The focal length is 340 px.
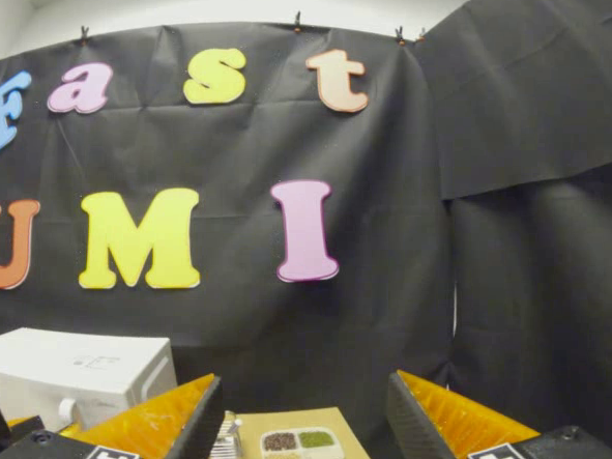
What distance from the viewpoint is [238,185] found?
35.87 inches

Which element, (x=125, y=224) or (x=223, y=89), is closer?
(x=125, y=224)

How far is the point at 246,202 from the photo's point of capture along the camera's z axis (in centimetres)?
90.7

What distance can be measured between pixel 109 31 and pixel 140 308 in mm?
1113

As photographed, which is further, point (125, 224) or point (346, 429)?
point (125, 224)

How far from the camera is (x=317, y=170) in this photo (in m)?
0.95

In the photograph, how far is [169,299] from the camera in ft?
2.69

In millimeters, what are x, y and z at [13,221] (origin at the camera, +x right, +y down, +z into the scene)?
(-880, -49, 718)

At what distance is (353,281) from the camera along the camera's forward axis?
3.111 ft

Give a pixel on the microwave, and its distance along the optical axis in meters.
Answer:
(70, 376), 0.368 meters

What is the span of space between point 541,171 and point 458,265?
1.436 feet

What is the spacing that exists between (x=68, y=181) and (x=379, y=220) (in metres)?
0.94

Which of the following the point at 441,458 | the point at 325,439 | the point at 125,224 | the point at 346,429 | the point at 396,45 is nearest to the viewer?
the point at 441,458

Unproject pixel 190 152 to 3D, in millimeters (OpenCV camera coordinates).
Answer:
(-328, -252, 887)

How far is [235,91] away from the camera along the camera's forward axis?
0.94 m

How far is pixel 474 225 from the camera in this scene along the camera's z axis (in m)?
0.89

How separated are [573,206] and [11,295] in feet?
4.93

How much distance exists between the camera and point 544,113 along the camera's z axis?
59.9cm
